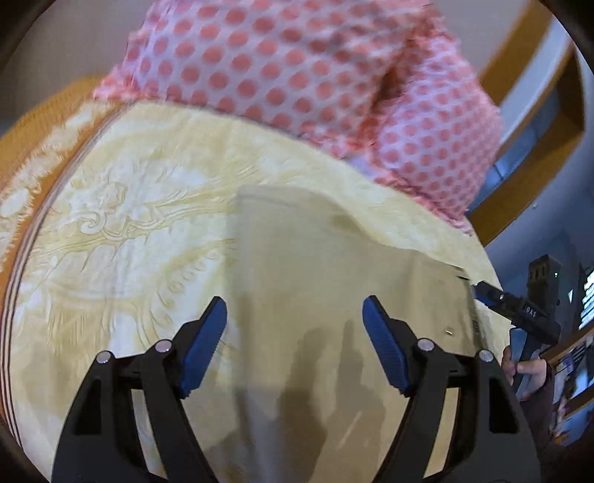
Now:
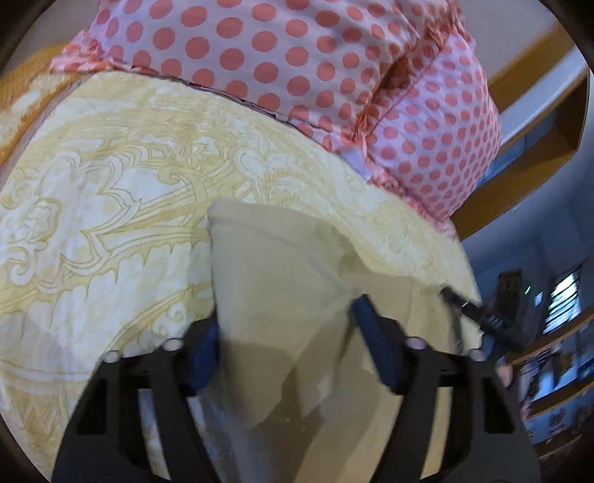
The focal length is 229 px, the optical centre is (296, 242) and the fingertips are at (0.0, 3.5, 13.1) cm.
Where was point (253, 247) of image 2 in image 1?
[269, 211]
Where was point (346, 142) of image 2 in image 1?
[351, 149]
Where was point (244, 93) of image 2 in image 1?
[260, 115]
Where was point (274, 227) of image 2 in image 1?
[285, 201]
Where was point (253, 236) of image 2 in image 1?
[269, 205]
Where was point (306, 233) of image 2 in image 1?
[310, 206]
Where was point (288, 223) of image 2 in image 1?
[296, 199]
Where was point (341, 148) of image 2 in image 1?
[347, 154]
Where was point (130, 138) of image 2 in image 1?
[175, 148]
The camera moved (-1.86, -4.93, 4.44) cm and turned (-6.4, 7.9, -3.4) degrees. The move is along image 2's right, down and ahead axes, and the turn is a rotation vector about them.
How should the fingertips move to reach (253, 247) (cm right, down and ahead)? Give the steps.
Match in image 1: (269, 211)
Lens distortion: small
Corrected for the turn = (269, 211) rotated by (6.4, -7.9, 3.4) degrees = (238, 181)
Disparity in y = 181 - 247 = -66 px
Pixels from centre = 181 - 242 = -61 px
Depth = (focal length · move down - pixels from centre · move ahead) / disparity = (229 · (-4.93) - (-61) · 4.44) / (-66) = (-1128.97 - (-270.84)) / (-66) = -858.13 / (-66) = 13.0 cm
Right of the camera = (x - centre x) · depth / focal length = (253 - 296) · 13.0 / 229 = -2.4 cm
Down from the camera = (y - centre y) · depth / focal length = (247 - 242) · 13.0 / 229 = 0.3 cm
From the fingertips = (right, down, depth) - fingertips = (-2.4, 0.3, 13.0) - (0.0, 3.5, 13.1) = (-2.4, -3.2, -0.1) cm
Would closing now pinch that exact spot? no
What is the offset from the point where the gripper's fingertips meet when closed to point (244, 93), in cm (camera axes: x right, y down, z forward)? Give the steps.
Match in image 1: (260, 115)
Lens distortion: too large to triangulate
Depth by eye ≈ 23.5 cm
Right of the camera ≈ -6.5 cm
Down from the camera ≈ -18.6 cm
From the fingertips = (right, down, depth) - fingertips = (-6.5, -18.6, 23.5) - (0.0, 3.5, 13.1) = (-6.5, -22.1, 10.4) cm
Would closing now pinch that exact spot? no
